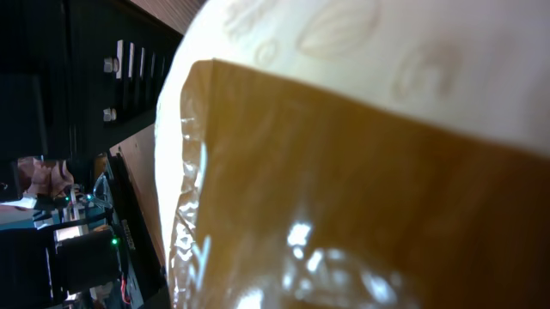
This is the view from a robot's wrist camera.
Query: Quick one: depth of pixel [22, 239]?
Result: 28.2 centimeters
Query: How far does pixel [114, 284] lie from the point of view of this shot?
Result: 35.3 centimeters
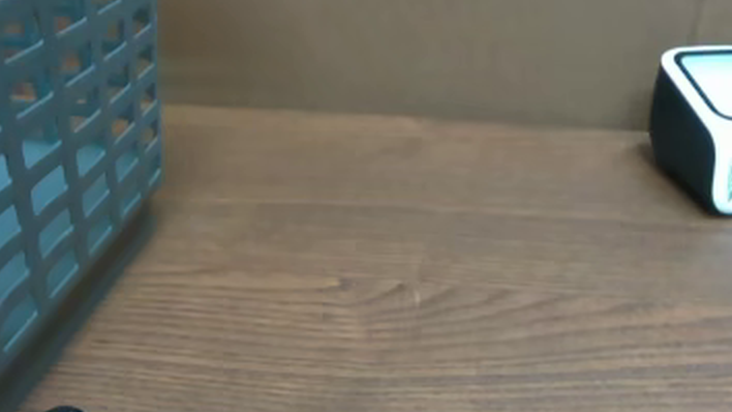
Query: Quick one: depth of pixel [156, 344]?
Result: 36.5 centimeters
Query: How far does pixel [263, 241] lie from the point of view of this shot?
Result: 45.1 centimeters
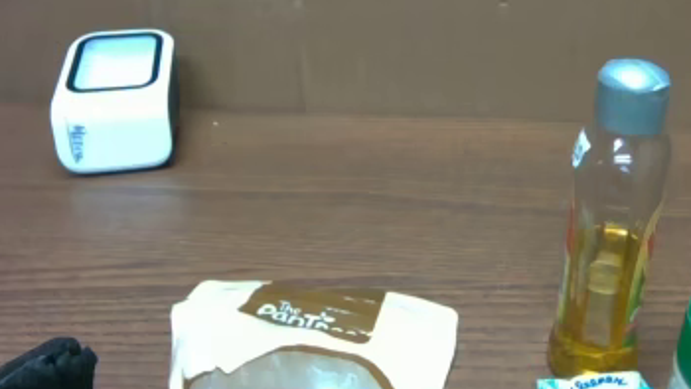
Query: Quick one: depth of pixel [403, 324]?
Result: 35.3 centimeters
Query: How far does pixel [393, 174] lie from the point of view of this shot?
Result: 52.9 centimeters
